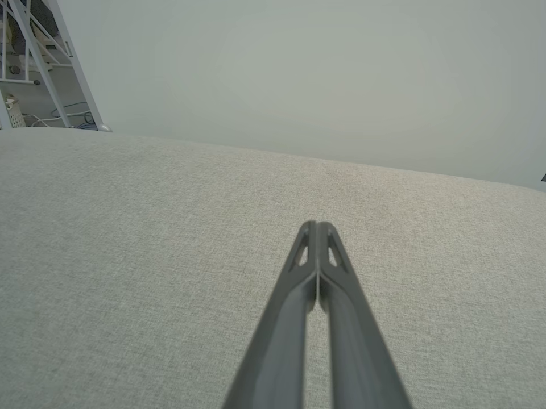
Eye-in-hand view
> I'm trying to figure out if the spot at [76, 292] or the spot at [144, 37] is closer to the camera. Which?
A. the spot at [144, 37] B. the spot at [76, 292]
B
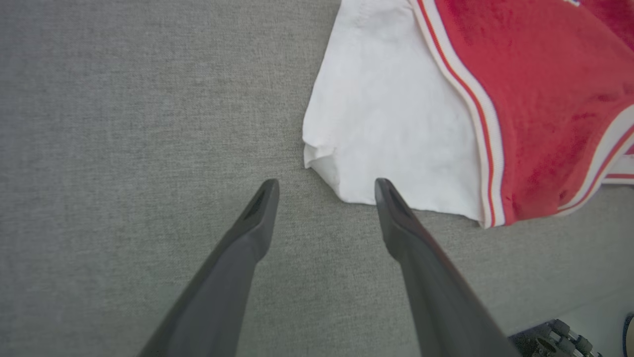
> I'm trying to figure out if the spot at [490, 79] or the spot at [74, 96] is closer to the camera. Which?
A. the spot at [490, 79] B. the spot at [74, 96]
B
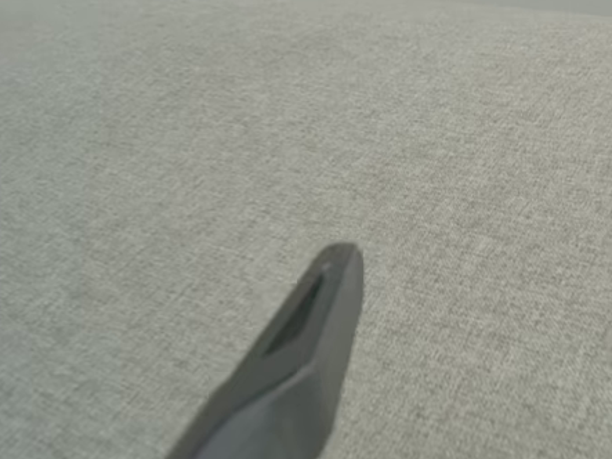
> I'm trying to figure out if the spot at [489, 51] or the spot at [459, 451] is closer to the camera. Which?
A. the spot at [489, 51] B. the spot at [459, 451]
B
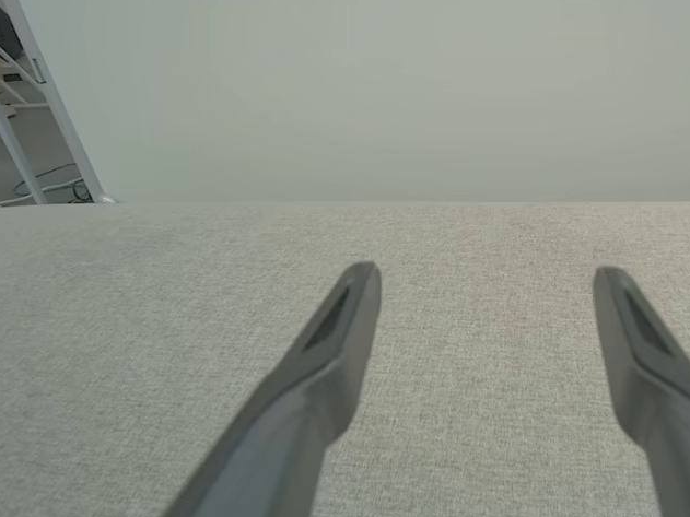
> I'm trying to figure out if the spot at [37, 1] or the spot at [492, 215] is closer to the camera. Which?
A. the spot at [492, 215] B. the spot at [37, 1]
A
